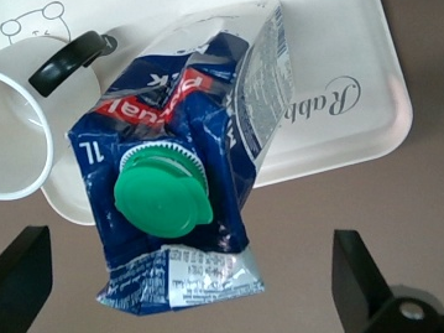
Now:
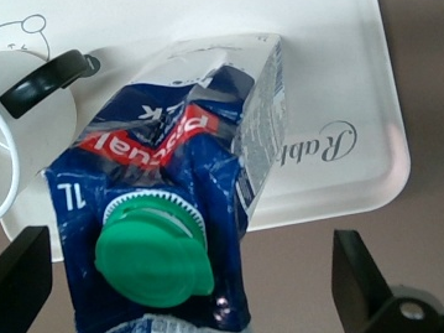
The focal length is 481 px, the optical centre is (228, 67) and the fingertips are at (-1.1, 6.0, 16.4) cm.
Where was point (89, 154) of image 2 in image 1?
[104, 116]
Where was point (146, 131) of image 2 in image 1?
[153, 96]
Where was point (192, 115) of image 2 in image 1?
[188, 77]
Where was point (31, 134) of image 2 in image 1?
[60, 110]
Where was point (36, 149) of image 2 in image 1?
[65, 122]
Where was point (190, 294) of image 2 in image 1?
[195, 223]
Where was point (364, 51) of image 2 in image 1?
[360, 9]
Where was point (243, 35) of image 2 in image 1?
[243, 3]
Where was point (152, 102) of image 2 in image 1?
[159, 70]
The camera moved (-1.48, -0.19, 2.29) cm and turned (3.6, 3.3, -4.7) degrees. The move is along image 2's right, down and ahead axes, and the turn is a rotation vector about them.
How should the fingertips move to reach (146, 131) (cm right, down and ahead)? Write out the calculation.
In image 1: (153, 96)
Lens distortion: small
Corrected for the turn = (153, 96) rotated by (-3.6, -3.3, 4.7) degrees = (120, 119)
Disparity in x = 120 - 146 = -26 px
Pixels from centre = 120 - 228 = -108 px
Depth = (focal length * move right - pixels from centre * move ahead) / disparity = (481 * (-1.48) - (-108) * 2.29) / (-26) = (-711.88 - (-247.32)) / (-26) = -464.56 / (-26) = 17.9 cm
Right of the camera = (x - centre x) * depth / focal length = (146 - 228) * 17.9 / 481 = -3.1 cm
Down from the camera = (y - centre y) * depth / focal length = (131 - 67) * 17.9 / 481 = 2.4 cm
Offset = (right, down, depth) - fingertips = (-3.1, 2.4, 17.9) - (-1.1, 6.0, 16.4) = (-2.0, -3.6, 1.5) cm
Between the fingers? no
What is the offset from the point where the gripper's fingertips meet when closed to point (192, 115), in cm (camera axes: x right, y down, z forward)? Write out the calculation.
In image 1: (188, 77)
Lens distortion: small
Corrected for the turn = (188, 77) rotated by (-3.6, -3.3, 4.7) degrees = (158, 103)
Disparity in x = 158 - 192 = -34 px
Pixels from centre = 158 - 228 = -70 px
Depth = (focal length * move right - pixels from centre * move ahead) / disparity = (481 * (-1.48) - (-70) * 2.29) / (-34) = (-711.88 - (-160.3)) / (-34) = -551.58 / (-34) = 16.2 cm
Right of the camera = (x - centre x) * depth / focal length = (192 - 228) * 16.2 / 481 = -1.2 cm
Down from the camera = (y - centre y) * depth / focal length = (115 - 67) * 16.2 / 481 = 1.6 cm
Offset = (right, down, depth) - fingertips = (-1.2, 1.6, 16.2) - (-1.1, 6.0, 16.4) = (-0.1, -4.4, -0.2) cm
Between the fingers? no
